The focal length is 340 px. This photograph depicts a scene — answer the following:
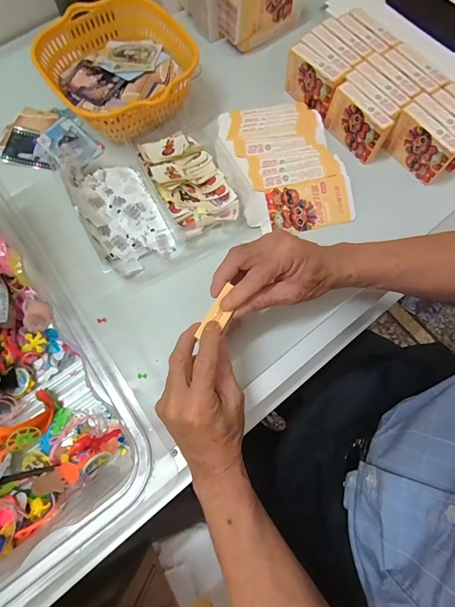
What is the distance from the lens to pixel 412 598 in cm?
22.9

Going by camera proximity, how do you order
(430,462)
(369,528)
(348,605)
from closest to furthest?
(430,462)
(369,528)
(348,605)

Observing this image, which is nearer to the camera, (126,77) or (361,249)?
(361,249)

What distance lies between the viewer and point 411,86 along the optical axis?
47.5cm

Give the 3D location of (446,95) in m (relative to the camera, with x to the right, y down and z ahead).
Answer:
(0.301, -0.286, 0.472)

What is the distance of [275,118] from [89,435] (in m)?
0.50

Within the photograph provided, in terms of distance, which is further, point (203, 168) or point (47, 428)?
point (203, 168)

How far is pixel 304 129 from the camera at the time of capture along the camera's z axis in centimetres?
49.6

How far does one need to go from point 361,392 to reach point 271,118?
0.42m

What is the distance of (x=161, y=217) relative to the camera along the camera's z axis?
465 mm

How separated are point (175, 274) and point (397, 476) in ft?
1.07

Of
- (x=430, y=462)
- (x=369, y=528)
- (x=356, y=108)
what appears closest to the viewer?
(x=430, y=462)

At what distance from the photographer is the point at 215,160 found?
0.48 meters

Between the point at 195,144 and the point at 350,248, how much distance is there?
278mm

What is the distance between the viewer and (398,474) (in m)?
0.29

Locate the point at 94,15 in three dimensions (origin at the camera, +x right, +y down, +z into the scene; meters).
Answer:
(-0.199, -0.430, 0.505)

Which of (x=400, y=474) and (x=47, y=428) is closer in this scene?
(x=400, y=474)

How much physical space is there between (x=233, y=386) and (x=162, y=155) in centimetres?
34.4

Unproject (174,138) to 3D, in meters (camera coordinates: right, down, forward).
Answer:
(-0.078, -0.239, 0.491)

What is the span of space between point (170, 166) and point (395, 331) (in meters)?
0.99

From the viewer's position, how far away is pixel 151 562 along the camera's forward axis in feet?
2.10

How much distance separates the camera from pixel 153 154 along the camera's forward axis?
0.48 metres

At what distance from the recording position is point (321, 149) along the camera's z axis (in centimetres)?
47.3
